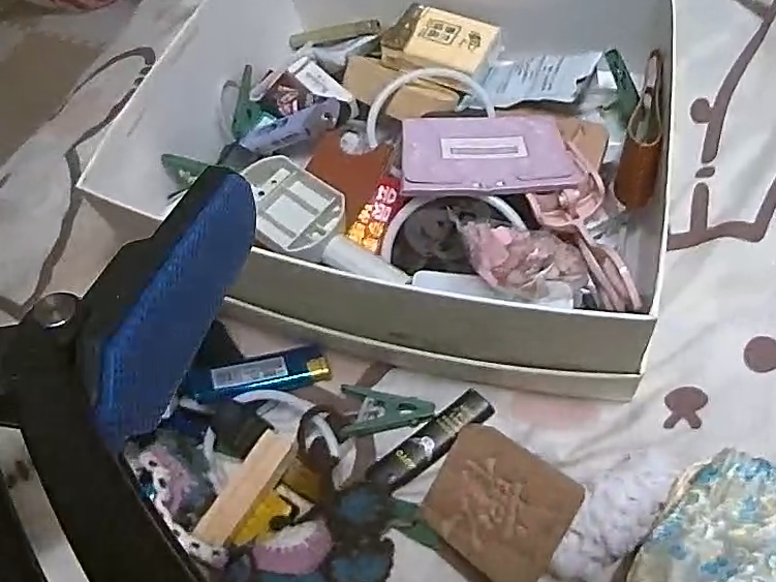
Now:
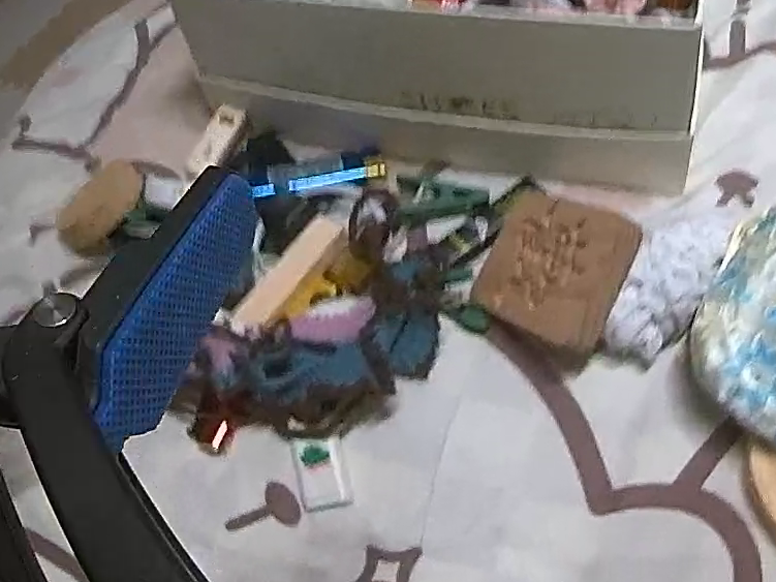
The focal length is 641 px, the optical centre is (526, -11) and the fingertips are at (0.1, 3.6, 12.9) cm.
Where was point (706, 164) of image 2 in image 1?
[658, 370]
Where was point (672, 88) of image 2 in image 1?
[622, 347]
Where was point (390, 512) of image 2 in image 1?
out of view
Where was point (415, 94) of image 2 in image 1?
[354, 326]
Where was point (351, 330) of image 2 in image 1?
[310, 563]
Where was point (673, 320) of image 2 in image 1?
[612, 558]
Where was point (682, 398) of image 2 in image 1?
out of view
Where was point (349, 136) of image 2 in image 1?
[291, 335]
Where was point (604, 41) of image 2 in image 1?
[550, 317]
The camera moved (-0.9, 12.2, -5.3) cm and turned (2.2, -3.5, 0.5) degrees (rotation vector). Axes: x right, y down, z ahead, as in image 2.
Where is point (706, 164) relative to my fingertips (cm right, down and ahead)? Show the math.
In image 1: (658, 370)
Lens distortion: too large to triangulate
Estimated depth: about 33.2 cm
Right of the camera: about 9.8 cm
Down from the camera: about 9.6 cm
From the fingertips = (right, down, depth) - fingertips = (9.8, 9.6, 33.2) - (0.1, 3.6, 12.9) = (9.7, 6.0, 20.3) cm
Between the fingers? no
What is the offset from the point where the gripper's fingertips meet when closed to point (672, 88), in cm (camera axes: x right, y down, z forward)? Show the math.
In image 1: (622, 347)
Lens distortion: too large to triangulate
Estimated depth: about 29.0 cm
Right of the camera: about 6.8 cm
Down from the camera: about 4.6 cm
From the fingertips = (right, down, depth) - fingertips = (6.8, 4.6, 29.0) - (0.1, 3.6, 12.9) = (6.7, 1.0, 16.1) cm
Between the fingers? no
